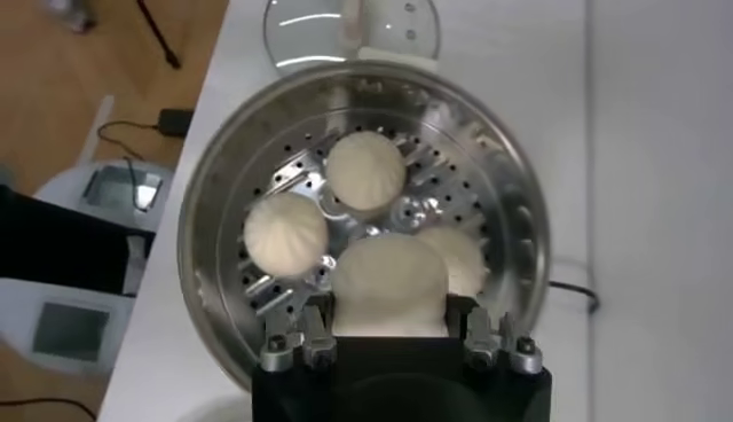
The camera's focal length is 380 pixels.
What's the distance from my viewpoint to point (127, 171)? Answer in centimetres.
Maybe 106.9 cm.

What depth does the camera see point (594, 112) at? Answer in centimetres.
59.5 cm, roughly.

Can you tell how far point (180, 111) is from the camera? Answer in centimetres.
Its depth is about 133.3 cm.

